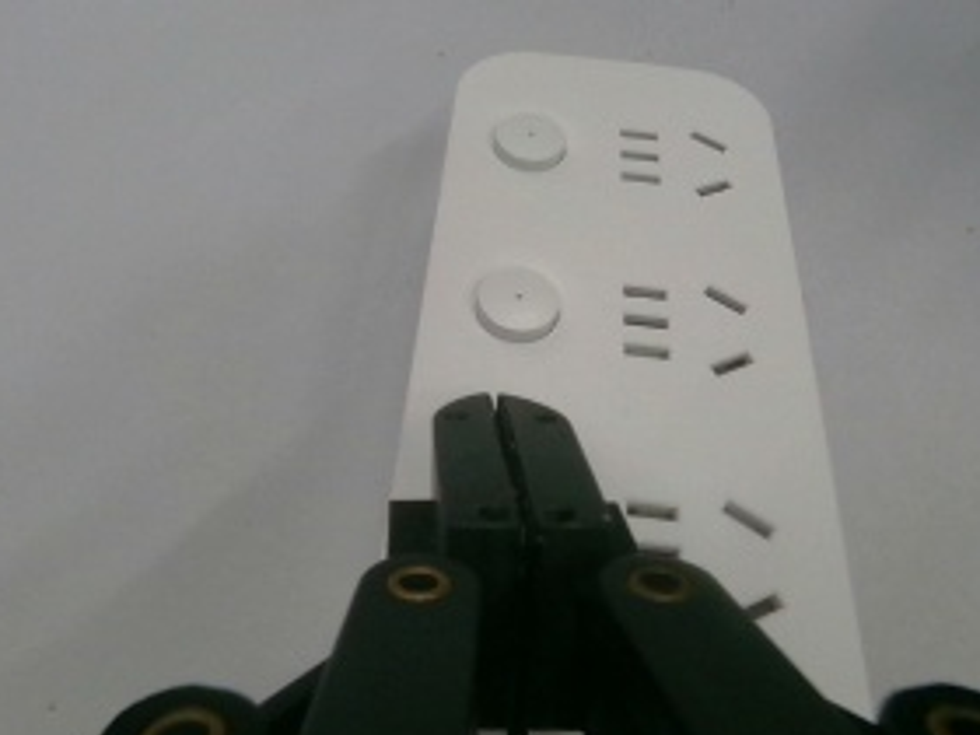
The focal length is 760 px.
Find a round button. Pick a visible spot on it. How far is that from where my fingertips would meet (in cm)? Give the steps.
Where the fingertips would meet: pixel (481, 471), depth ≈ 11.4 cm
Round button: pixel (516, 302), depth ≈ 12.8 cm
Ahead = object depth − fingertip depth = 12.8 − 11.4 = 1.4 cm
Right of the fingertips ≈ 0.7 cm
Down from the fingertips ≈ -2.7 cm
Total distance = √(ahead² + right² + down²) = √(1.4² + 0.7² + (-2.7)²) = 3.1 cm
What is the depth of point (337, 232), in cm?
17.8
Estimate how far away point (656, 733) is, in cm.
5.8
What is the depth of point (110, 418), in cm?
15.1
